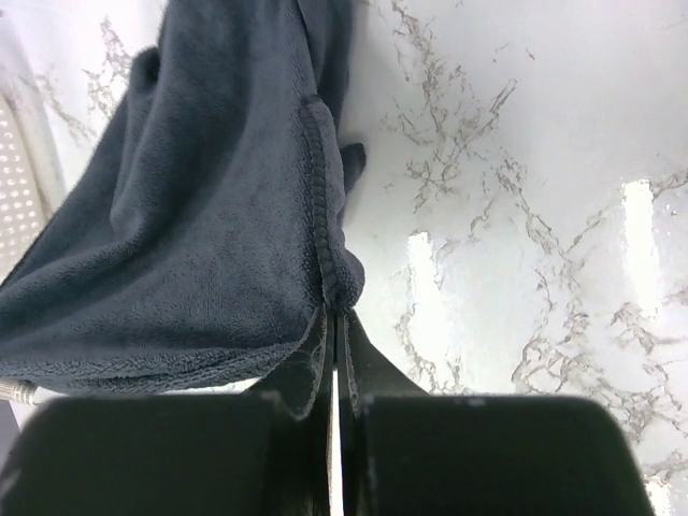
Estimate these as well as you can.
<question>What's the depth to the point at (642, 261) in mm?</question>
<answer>207 millimetres.</answer>
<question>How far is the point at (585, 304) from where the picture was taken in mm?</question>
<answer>224 millimetres.</answer>
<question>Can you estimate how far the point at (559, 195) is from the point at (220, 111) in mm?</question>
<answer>187 millimetres.</answer>
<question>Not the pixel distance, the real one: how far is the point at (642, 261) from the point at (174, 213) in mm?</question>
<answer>238 millimetres.</answer>
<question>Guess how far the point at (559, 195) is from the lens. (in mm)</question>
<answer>216 millimetres.</answer>
